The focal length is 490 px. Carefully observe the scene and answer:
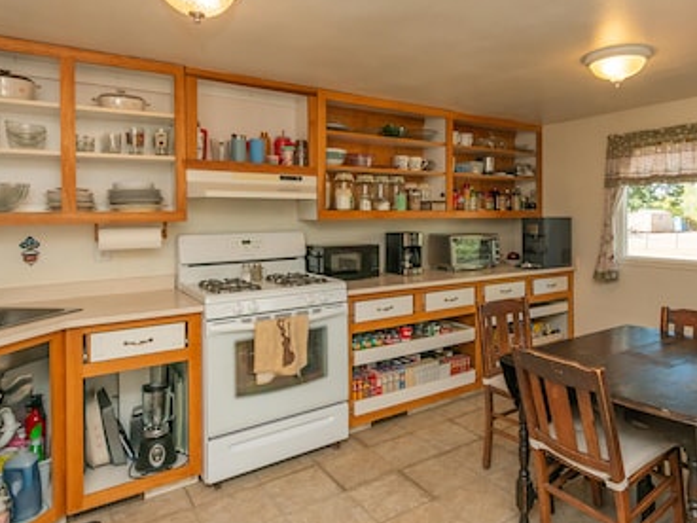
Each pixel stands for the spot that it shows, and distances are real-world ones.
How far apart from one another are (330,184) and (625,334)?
2.21 m

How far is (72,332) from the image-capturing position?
8.13 ft

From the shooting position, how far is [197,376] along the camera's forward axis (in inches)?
108

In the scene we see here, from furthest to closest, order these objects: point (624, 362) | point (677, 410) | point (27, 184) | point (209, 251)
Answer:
point (209, 251)
point (27, 184)
point (624, 362)
point (677, 410)

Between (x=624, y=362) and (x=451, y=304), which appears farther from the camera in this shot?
(x=451, y=304)

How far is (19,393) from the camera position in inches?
106

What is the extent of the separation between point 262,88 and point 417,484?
2539mm

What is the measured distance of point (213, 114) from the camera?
10.6 feet

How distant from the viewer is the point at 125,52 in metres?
2.70

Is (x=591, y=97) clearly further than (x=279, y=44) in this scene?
Yes

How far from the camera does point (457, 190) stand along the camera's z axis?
4.30 m

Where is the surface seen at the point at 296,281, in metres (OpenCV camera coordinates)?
(-0.30, 0.11, 3.15)

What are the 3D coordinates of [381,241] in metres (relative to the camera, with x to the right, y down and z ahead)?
(0.30, -0.18, 4.04)

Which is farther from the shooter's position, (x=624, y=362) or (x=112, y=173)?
(x=112, y=173)

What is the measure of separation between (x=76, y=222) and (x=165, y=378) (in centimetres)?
101

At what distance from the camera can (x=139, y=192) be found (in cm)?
290

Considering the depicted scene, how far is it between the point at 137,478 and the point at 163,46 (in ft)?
7.18

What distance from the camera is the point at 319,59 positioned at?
106 inches

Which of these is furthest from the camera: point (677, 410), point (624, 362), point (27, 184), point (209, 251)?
point (209, 251)

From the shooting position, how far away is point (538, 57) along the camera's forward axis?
8.14ft

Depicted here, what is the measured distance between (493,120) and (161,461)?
3.41 metres

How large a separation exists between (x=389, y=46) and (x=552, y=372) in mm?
1737

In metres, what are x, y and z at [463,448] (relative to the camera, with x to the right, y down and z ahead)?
(0.72, 1.12, 3.04)
